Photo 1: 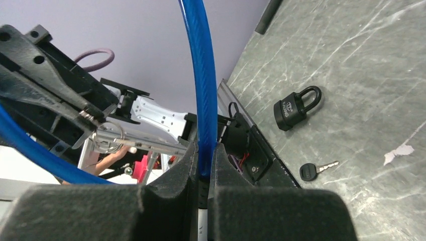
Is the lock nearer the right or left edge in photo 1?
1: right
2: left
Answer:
1
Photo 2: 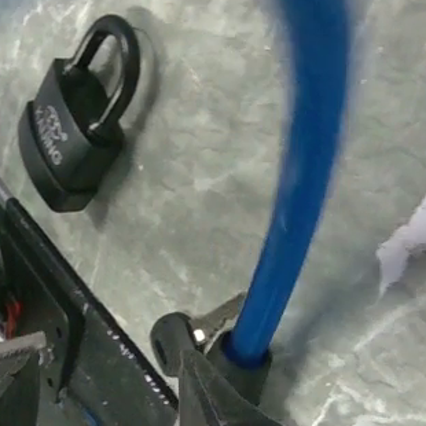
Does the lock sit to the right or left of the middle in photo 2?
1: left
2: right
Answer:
1
